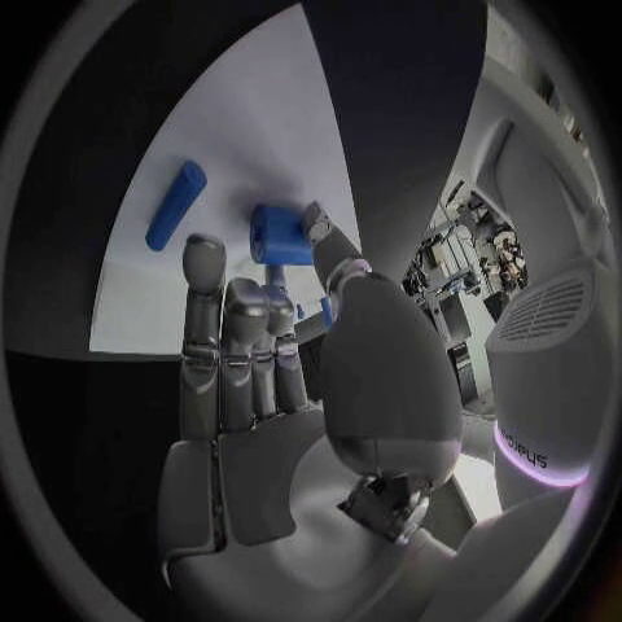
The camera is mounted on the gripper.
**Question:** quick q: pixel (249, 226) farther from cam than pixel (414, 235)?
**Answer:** no

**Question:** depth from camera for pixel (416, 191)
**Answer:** 5.8 inches

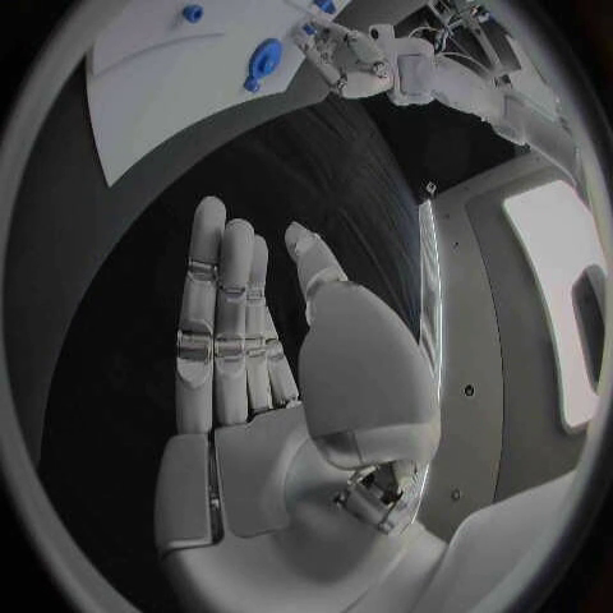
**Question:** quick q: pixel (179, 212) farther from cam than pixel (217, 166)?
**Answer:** no

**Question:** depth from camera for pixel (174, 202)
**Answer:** 8.8 inches

